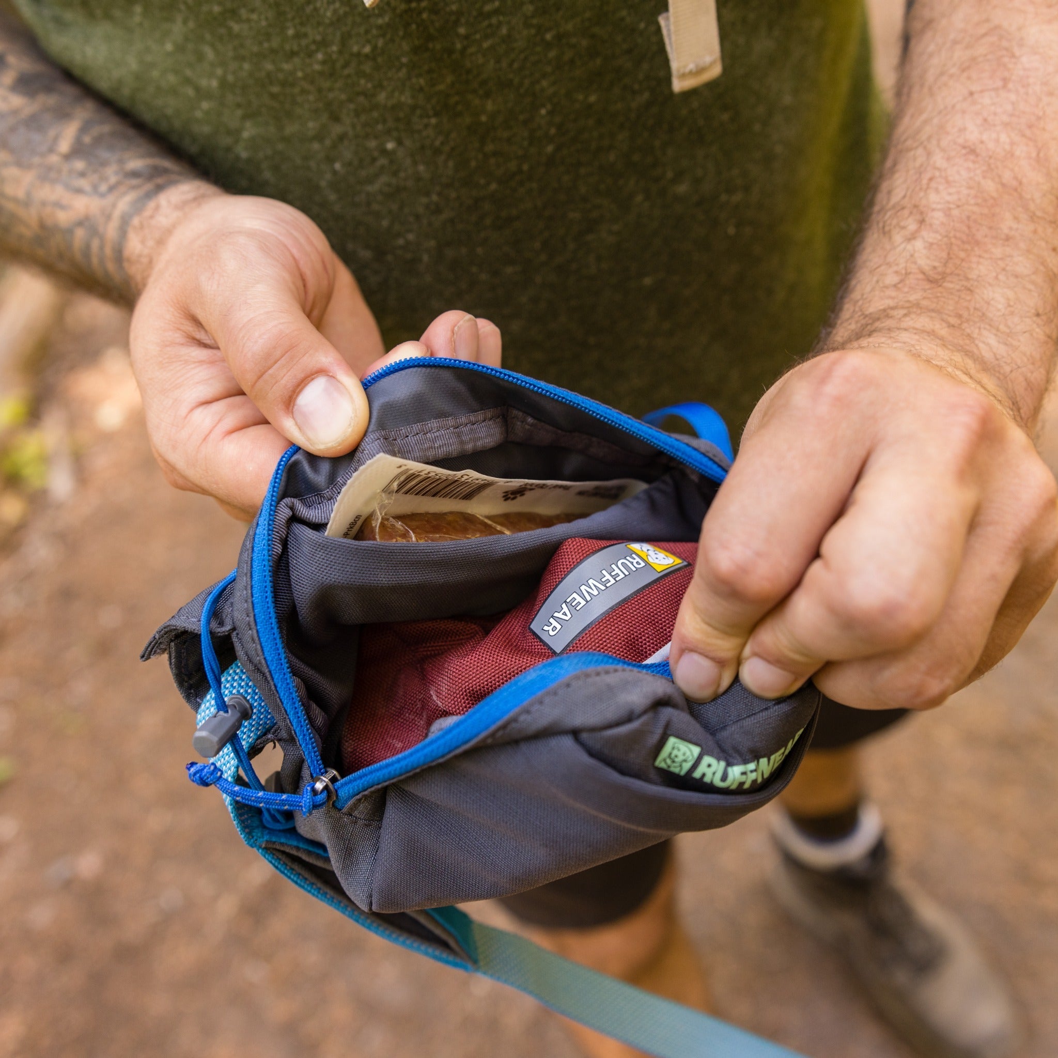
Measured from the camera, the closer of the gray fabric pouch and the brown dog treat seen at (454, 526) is the gray fabric pouch.
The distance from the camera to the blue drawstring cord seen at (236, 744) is 408 mm.
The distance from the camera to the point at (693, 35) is 475 mm.
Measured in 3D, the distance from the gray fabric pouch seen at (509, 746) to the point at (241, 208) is 250 mm.
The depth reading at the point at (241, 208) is 491 mm.
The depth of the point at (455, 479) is 433 mm.
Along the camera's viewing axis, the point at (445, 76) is 487 mm out.
